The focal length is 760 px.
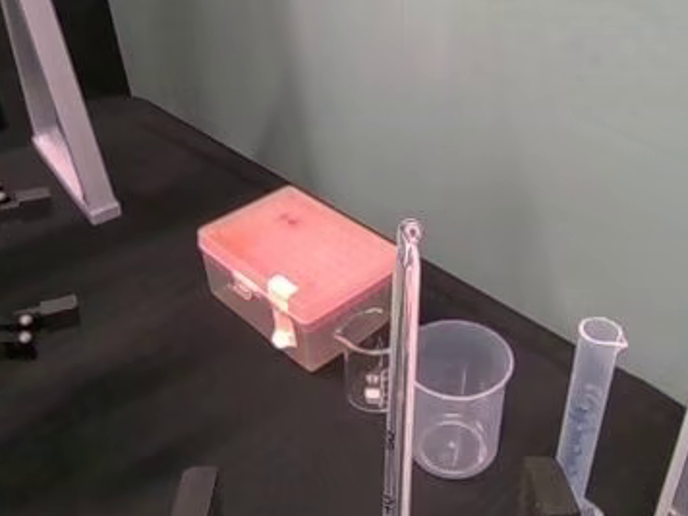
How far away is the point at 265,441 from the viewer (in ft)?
1.444

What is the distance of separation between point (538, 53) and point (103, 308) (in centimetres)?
47.2

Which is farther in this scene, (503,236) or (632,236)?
(503,236)

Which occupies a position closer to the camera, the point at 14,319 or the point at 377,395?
the point at 14,319

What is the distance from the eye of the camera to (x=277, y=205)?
53.6cm

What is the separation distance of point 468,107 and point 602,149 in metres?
0.167

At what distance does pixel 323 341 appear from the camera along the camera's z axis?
47.0cm

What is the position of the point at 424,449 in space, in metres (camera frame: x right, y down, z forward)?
(0.042, 0.101, 0.411)

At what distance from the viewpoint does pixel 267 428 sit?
449 mm

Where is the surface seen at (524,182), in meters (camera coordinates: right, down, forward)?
(0.196, -0.083, 0.831)

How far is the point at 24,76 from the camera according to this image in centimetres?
66.8

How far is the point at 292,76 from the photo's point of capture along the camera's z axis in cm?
108.1

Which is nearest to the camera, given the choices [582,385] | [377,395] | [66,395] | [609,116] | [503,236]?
[582,385]

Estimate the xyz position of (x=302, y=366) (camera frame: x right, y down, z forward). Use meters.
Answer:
(-0.027, 0.068, 0.487)

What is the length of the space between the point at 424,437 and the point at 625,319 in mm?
485

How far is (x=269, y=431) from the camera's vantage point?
0.447 metres

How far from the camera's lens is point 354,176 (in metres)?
1.081

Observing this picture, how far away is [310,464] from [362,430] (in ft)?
0.124

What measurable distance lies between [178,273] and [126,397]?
123 mm

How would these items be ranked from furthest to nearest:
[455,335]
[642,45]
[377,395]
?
[642,45]
[377,395]
[455,335]

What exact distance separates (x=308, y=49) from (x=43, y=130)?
42.0 cm

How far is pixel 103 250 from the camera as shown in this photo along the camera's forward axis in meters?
0.602

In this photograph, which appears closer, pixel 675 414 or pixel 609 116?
pixel 675 414
